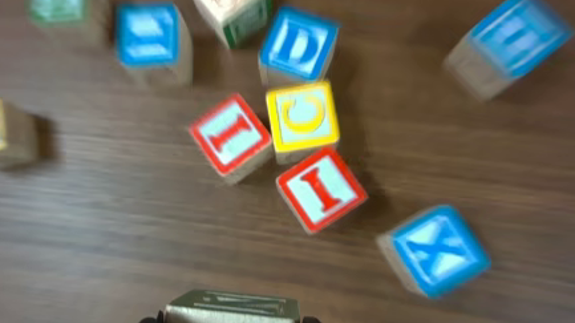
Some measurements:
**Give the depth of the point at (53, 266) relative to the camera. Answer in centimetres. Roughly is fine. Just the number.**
22

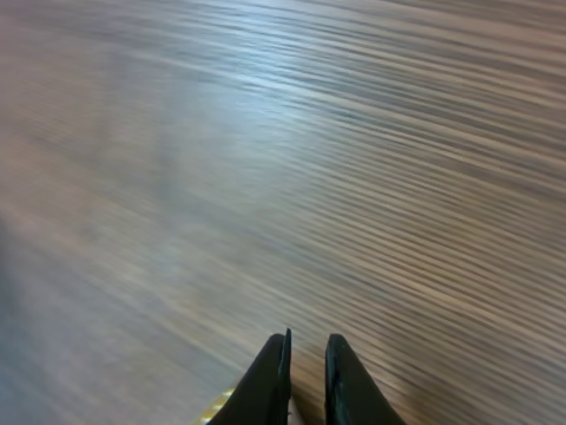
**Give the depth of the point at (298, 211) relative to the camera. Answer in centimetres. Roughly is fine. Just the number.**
13

